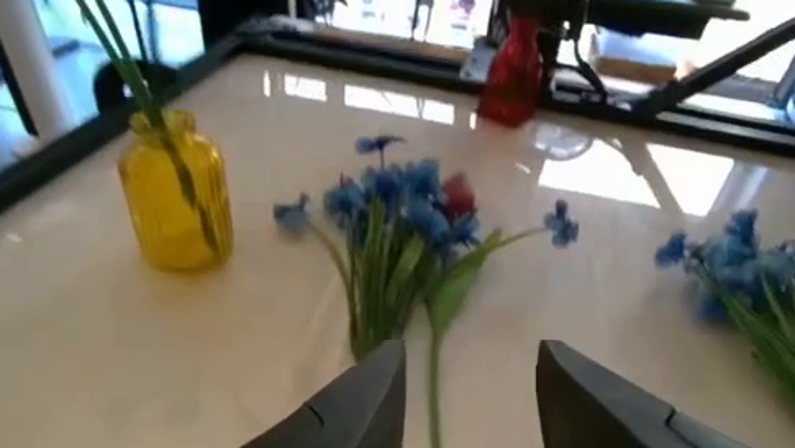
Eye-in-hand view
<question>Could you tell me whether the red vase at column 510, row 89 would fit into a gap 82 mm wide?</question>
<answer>Yep</answer>
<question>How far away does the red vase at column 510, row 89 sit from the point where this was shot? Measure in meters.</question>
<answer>0.578 m or so.</answer>
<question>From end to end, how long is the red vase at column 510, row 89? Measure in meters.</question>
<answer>0.113 m or so.</answer>
